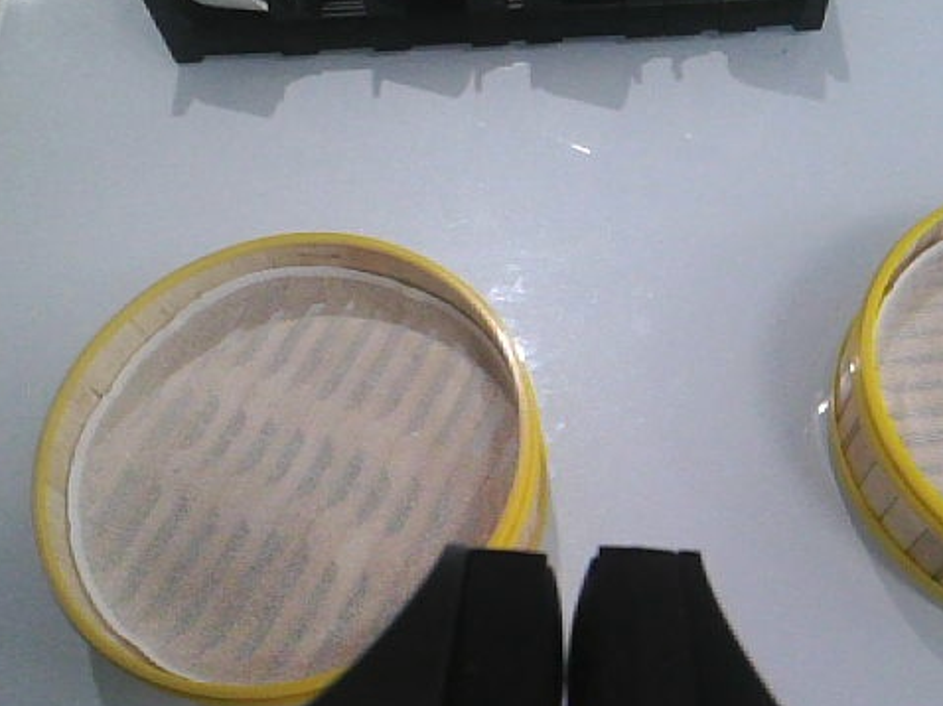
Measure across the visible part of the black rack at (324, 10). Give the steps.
True size: about 39.9 cm
Edge pixels: (152, 17), (823, 17)
Size in the image = 823 - 152 = 671 px
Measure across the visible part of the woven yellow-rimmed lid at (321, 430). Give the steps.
True size: about 21.6 cm
Edge pixels: (63, 604), (493, 315)
Size in the image = sqrt((493 - 63)^2 + (604 - 315)^2) = 518 px
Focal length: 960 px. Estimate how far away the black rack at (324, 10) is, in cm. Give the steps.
Depth = focal length * true size / size in the image = 960 * 39.9 / 671 = 57.1 cm
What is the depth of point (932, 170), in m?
0.548
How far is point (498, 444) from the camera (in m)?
0.461
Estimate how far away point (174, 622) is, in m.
0.427
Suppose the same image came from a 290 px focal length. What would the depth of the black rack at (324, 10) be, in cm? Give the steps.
Depth = focal length * true size / size in the image = 290 * 39.9 / 671 = 17.2 cm
